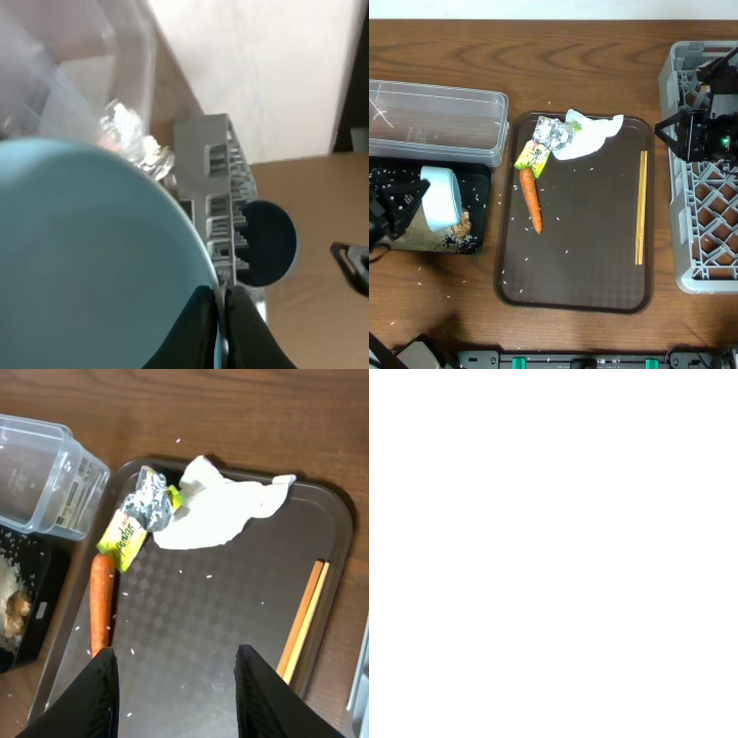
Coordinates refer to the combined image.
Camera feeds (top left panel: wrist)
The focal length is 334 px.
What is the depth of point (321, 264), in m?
1.095
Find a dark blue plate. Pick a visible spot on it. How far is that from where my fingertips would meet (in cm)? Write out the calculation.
Where the fingertips would meet: at (218, 302), depth: about 9.5 cm
Dark blue plate: at (270, 244), depth: about 77.7 cm
Ahead = object depth - fingertip depth = 77.7 - 9.5 = 68.2 cm
Right of the fingertips: about 11.3 cm
Down from the fingertips: about 10.5 cm
Straight-line distance = sqrt(ahead^2 + right^2 + down^2) = sqrt(68.2^2 + 11.3^2 + 10.5^2) = 69.9 cm
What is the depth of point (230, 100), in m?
0.844
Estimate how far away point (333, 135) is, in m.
1.075
